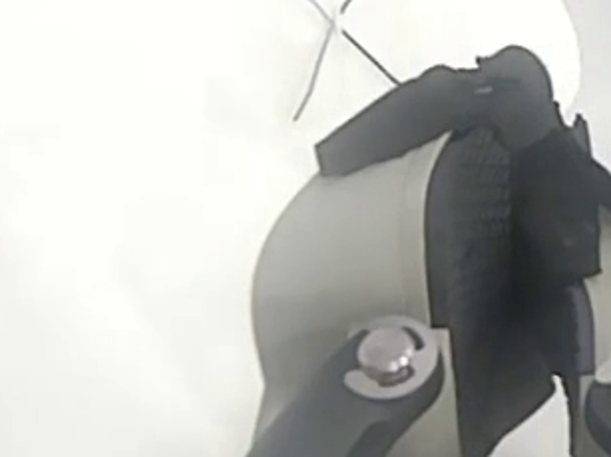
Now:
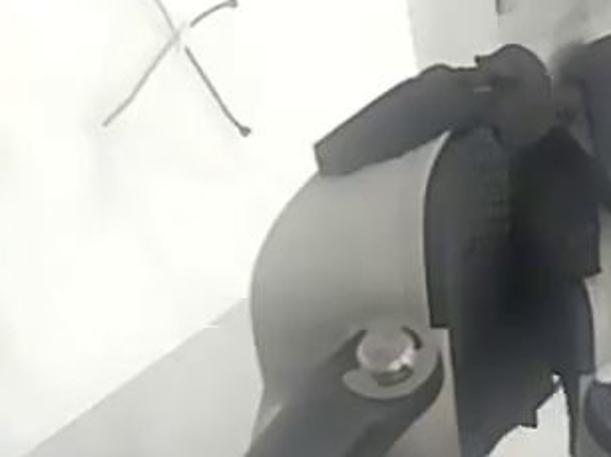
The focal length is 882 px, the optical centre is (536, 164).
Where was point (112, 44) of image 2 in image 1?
[279, 45]
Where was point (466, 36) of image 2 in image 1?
out of view
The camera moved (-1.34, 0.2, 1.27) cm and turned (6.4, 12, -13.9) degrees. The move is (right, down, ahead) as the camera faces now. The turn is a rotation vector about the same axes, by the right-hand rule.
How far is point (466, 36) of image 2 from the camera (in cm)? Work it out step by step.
Match in image 1: out of view, so can't triangulate
Estimated depth ≈ 208.7 cm
